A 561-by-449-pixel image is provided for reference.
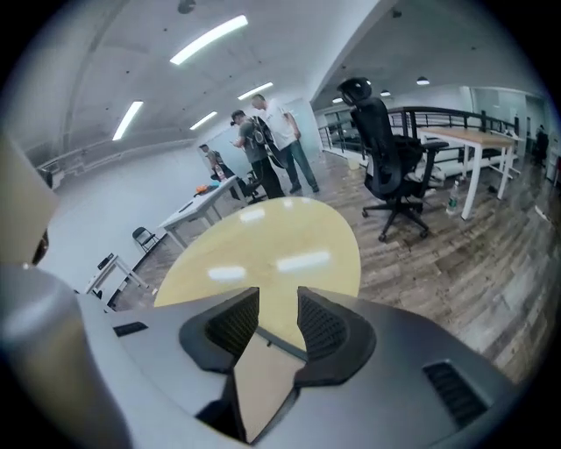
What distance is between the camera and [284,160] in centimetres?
195.2

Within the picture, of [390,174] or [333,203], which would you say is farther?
[333,203]

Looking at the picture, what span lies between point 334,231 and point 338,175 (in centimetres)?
257.0

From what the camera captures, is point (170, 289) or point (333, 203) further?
point (333, 203)

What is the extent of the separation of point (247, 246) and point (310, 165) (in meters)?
4.056

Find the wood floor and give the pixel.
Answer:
[456,254]

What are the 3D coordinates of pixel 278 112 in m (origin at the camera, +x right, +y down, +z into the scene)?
(-0.003, -1.641, 1.659)

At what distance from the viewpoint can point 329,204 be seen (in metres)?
1.729

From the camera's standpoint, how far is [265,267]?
282mm

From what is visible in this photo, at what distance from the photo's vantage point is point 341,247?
0.796 feet

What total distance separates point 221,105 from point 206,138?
5.305ft

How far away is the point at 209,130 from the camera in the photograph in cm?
482.8

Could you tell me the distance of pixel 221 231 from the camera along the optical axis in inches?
19.87

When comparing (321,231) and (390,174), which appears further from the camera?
(390,174)

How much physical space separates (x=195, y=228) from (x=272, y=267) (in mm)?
3412

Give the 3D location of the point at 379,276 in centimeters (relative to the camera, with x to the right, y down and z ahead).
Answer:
(69.7, 37.7, 75.5)

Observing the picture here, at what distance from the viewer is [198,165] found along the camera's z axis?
542.8cm

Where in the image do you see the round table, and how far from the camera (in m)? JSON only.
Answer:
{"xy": [263, 250], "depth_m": 0.328}

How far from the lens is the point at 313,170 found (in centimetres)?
325.6
